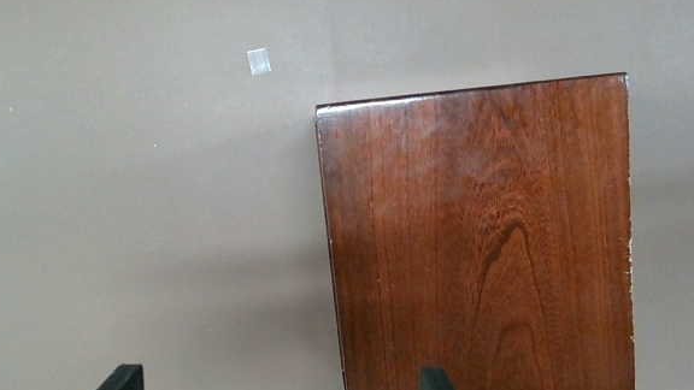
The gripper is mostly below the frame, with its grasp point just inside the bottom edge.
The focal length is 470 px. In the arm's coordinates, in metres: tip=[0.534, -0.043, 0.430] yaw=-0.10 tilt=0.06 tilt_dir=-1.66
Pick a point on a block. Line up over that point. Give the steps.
Block: pixel (478, 202)
Where the gripper would land: (304, 199)
Offset right in the image ≈ 0.149 m
Offset up in the image ≈ 0.023 m
Image right, in the arm's axes = (cos(yaw), sin(yaw)) = (cos(-0.10), sin(-0.10)) = (0.995, -0.100)
Image up, in the arm's axes = (-sin(yaw), cos(yaw)) = (0.100, 0.995)
Move = offset right × image right + offset up × image up = 0.149 × (0.995, -0.100) + 0.023 × (0.100, 0.995) = (0.151, 0.008) m
New position = tip + move = (0.534, -0.043) + (0.151, 0.008) = (0.685, -0.035) m
Length of the move = √(0.151² + 0.008²) = 0.151 m
Lined up before the move (within 0.02 m)? 0.151 ≥ 0.02, so no
